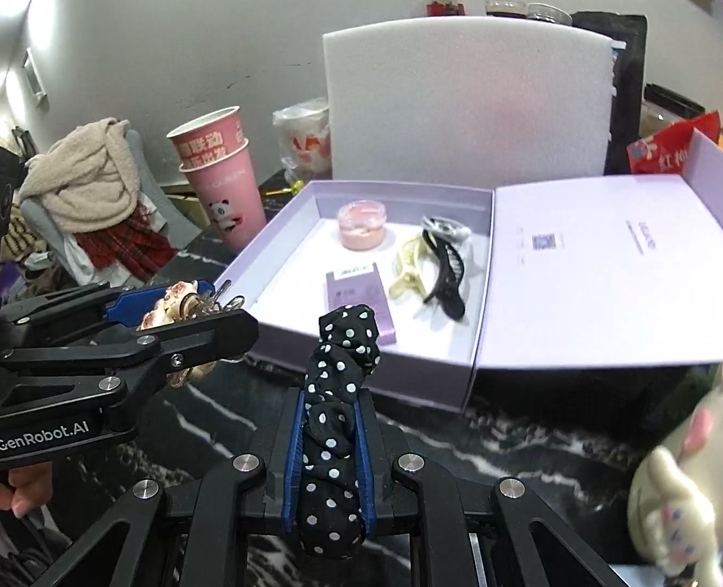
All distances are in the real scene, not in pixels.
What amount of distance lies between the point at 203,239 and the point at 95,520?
406 millimetres

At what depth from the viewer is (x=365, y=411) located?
99mm

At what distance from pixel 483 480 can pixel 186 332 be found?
7.59 inches

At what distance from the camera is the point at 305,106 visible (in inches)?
16.39

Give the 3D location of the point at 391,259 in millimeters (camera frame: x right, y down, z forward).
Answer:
(32, -36, 346)

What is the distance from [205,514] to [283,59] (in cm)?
75.1

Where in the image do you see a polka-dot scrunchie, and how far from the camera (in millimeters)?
[335, 401], 106 millimeters

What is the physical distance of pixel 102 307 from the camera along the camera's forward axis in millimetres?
132

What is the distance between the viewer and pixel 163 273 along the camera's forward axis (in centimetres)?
41.2

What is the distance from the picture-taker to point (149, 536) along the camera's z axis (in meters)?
0.043

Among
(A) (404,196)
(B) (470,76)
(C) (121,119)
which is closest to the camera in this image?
(B) (470,76)

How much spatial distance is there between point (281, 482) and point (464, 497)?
1.75 inches

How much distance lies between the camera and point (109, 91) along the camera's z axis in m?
0.799

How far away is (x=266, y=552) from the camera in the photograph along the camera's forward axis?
6.25 inches

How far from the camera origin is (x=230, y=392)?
0.840 feet

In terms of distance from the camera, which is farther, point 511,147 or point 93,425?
point 511,147

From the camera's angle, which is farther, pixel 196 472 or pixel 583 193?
pixel 583 193

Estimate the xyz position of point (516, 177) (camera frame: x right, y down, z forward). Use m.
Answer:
(0.167, -0.124, 0.313)
